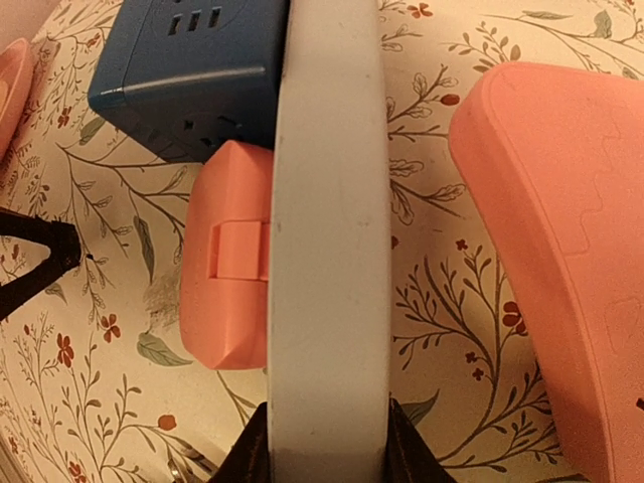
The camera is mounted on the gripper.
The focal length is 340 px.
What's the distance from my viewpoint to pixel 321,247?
72mm
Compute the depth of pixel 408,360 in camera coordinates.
110mm
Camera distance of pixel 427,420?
104mm
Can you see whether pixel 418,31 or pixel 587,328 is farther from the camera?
pixel 418,31
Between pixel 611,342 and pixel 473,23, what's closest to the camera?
pixel 611,342
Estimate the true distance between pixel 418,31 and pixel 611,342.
144mm
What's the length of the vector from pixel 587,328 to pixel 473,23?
139mm
